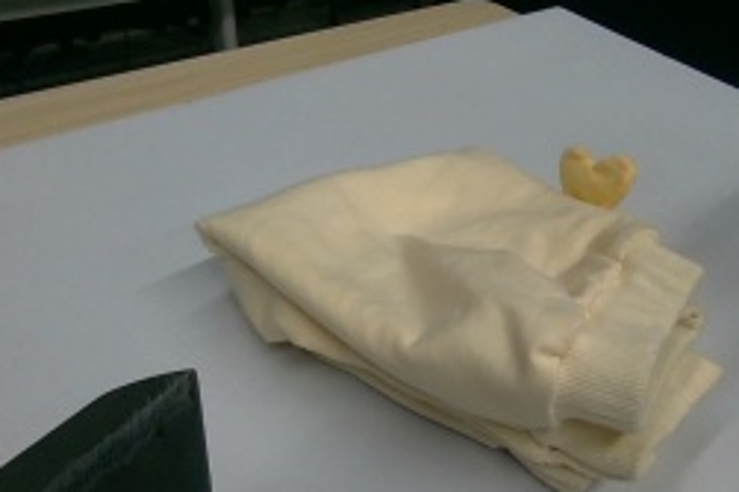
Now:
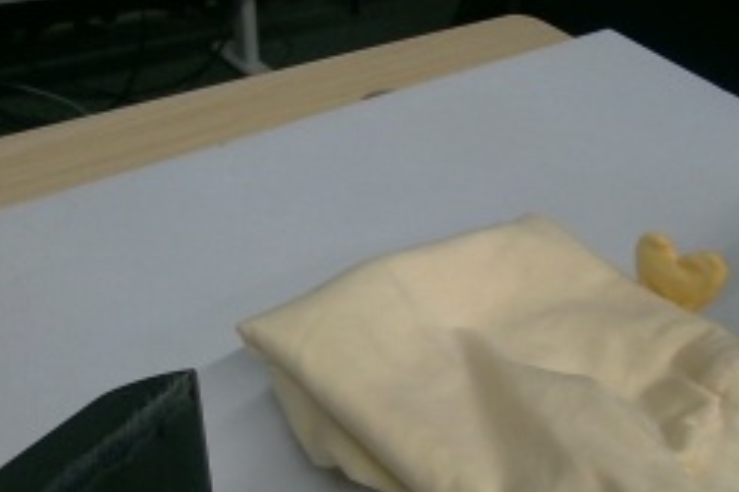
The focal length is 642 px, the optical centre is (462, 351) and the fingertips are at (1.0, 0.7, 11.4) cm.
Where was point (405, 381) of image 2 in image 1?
[345, 264]
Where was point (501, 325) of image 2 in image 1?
[438, 230]
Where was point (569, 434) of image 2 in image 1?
[479, 282]
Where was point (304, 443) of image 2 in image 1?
[257, 325]
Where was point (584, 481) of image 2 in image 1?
[488, 313]
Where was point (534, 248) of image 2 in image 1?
[470, 169]
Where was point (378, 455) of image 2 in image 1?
[316, 315]
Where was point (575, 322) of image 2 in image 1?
[504, 224]
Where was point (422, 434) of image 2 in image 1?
[354, 295]
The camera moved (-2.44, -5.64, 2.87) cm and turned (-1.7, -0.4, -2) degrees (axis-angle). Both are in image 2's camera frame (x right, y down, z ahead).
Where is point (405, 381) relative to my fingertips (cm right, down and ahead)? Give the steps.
In image 1: (345, 264)
Lens distortion: small
Corrected for the turn = (345, 264) rotated by (1.7, 0.4, 2) degrees = (353, 241)
Shift in y = 241 − 381 = -140 px
Pixels from centre = 241 − 351 = -110 px
Depth = (focal length × move down − pixels from centre × move ahead) / shift = (642 × (-5.64) − (-110) × 2.87) / (-140) = (-3620.88 − (-315.7)) / (-140) = -3305.18 / (-140) = 23.6 cm
Right of the camera = (x − centre x) × depth / focal length = (405 − 462) × 23.6 / 642 = -2.1 cm
Down from the camera = (y − centre y) × depth / focal length = (381 − 351) × 23.6 / 642 = 1.1 cm
Offset = (right, down, depth) − fingertips = (-2.1, 1.1, 23.6) − (1.0, 0.7, 11.4) = (-3.1, 0.4, 12.2) cm
Between the fingers? no
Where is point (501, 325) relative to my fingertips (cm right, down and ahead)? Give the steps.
In image 1: (438, 230)
Lens distortion: small
Corrected for the turn = (438, 230) rotated by (1.7, 0.4, 2) degrees = (447, 209)
Shift in y = 209 − 325 = -116 px
Pixels from centre = 209 − 351 = -142 px
Depth = (focal length × move down − pixels from centre × move ahead) / shift = (642 × (-5.64) − (-142) × 2.87) / (-116) = (-3620.88 − (-407.54)) / (-116) = -3213.34 / (-116) = 27.7 cm
Right of the camera = (x − centre x) × depth / focal length = (501 − 462) × 27.7 / 642 = 1.7 cm
Down from the camera = (y − centre y) × depth / focal length = (325 − 351) × 27.7 / 642 = -1.1 cm
Offset = (right, down, depth) − fingertips = (1.7, -1.1, 27.7) − (1.0, 0.7, 11.4) = (0.7, -1.8, 16.3) cm
Between the fingers? no
